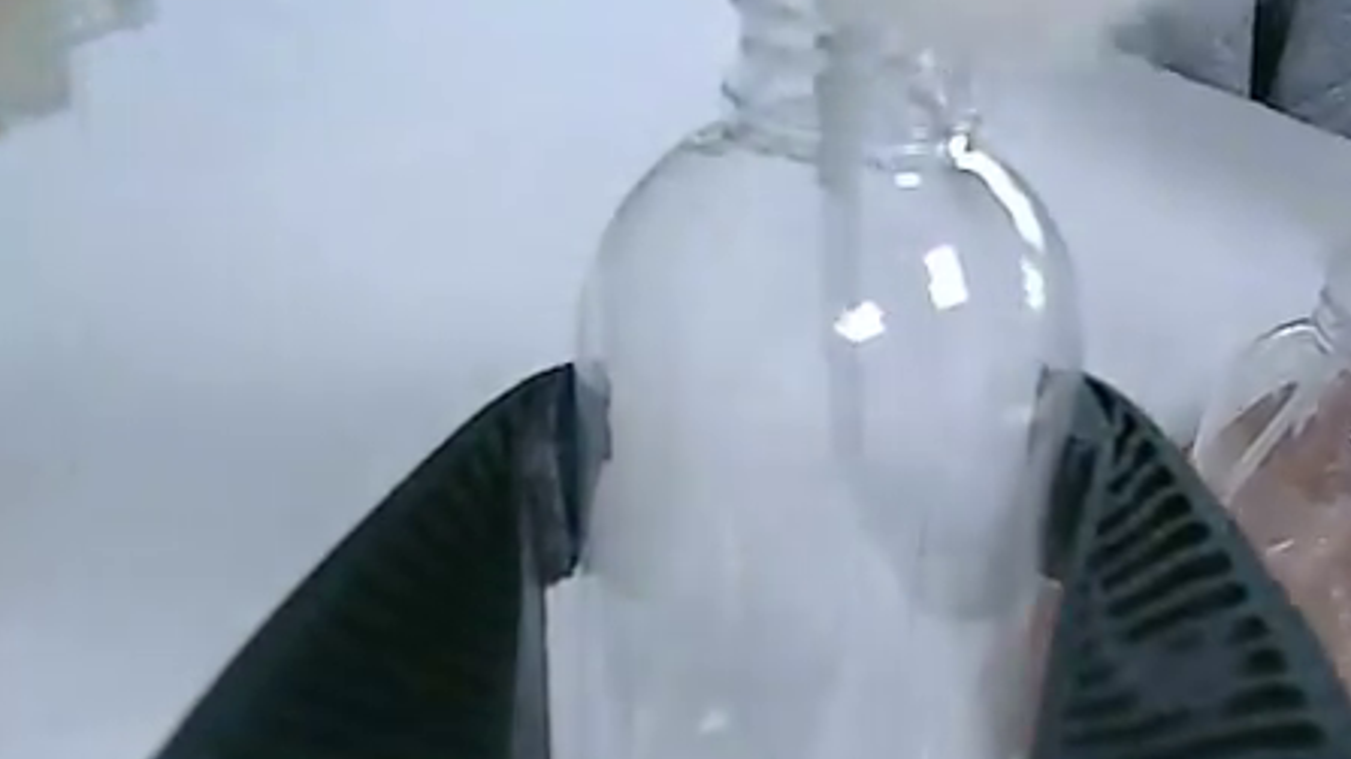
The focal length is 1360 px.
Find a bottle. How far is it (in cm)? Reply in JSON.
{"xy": [829, 355], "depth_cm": 11.4}
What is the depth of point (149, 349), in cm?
36.1
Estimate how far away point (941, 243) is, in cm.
11.2
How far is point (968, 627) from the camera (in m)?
0.129
